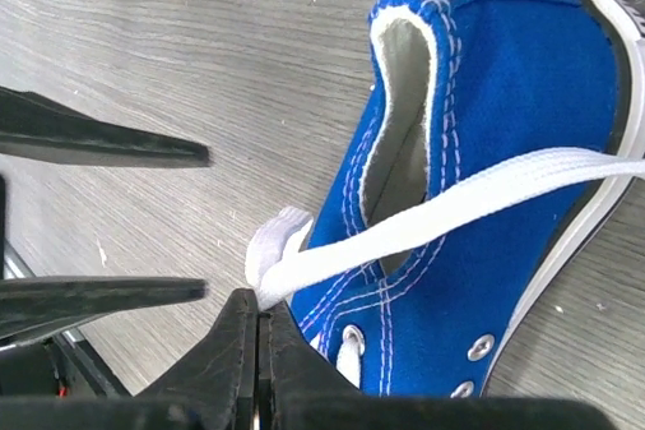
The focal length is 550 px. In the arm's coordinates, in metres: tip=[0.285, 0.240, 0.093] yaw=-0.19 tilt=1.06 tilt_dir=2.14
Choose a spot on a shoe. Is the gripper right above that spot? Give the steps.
Shoe: pixel (502, 142)
Going straight down, the gripper lands at: (327, 284)
Offset right in the image ≈ 0.055 m
Offset up in the image ≈ 0.044 m
Image right, in the arm's axes = (cos(yaw), sin(yaw)) = (cos(-0.19), sin(-0.19)) = (0.982, -0.189)
Image up, in the arm's axes = (-sin(yaw), cos(yaw)) = (0.189, 0.982)
Move = offset right × image right + offset up × image up = 0.055 × (0.982, -0.189) + 0.044 × (0.189, 0.982) = (0.062, 0.033) m
Target = tip + move = (0.285, 0.240) + (0.062, 0.033) = (0.347, 0.273) m
Length of the move = √(0.062² + 0.033²) = 0.070 m
Lined up (within 0.02 m)? 0.070 ≥ 0.02, so no
